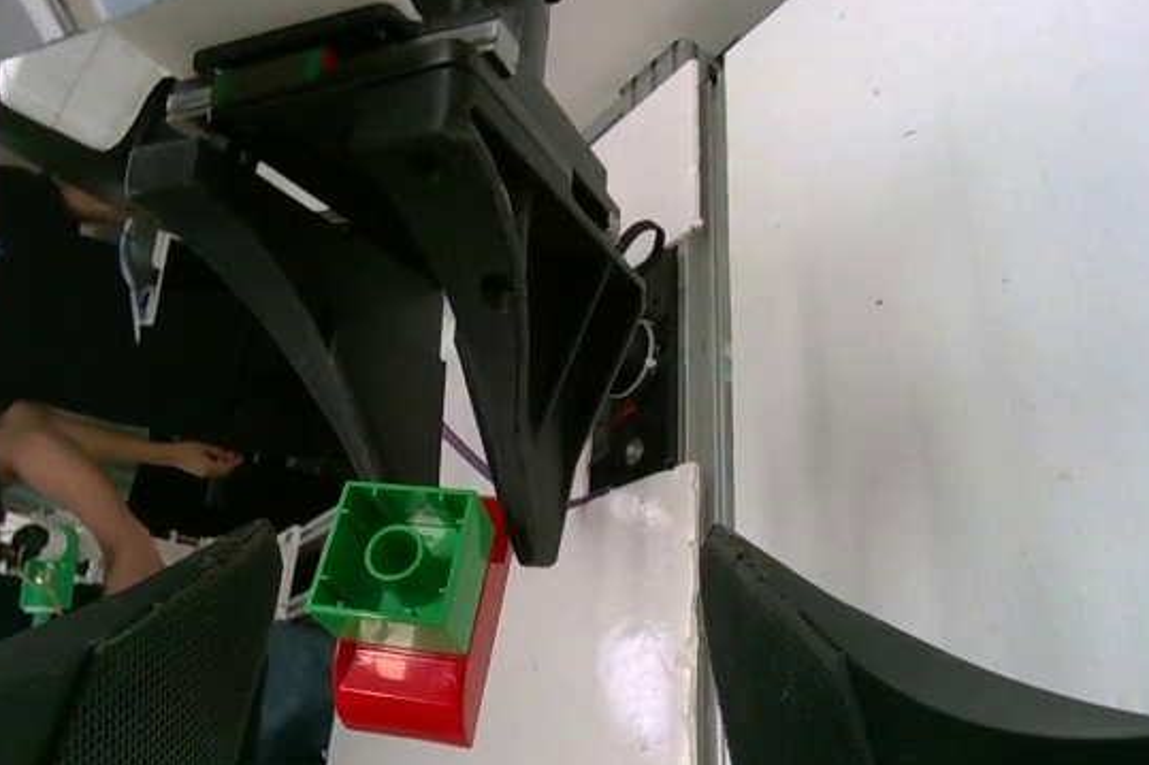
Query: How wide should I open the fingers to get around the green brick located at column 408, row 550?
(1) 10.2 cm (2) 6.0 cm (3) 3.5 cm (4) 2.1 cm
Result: (3) 3.5 cm
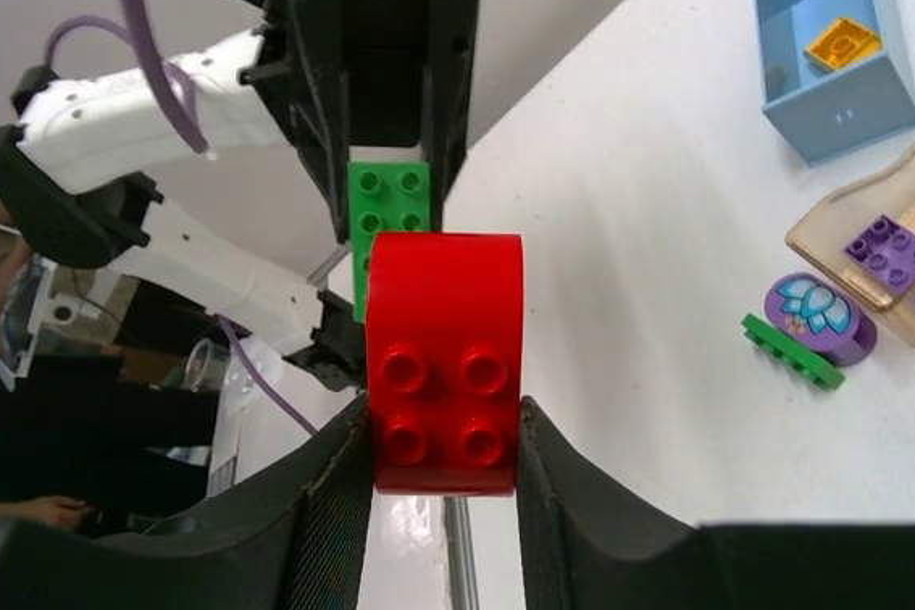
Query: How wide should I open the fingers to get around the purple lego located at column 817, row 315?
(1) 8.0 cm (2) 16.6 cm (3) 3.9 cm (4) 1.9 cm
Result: (3) 3.9 cm
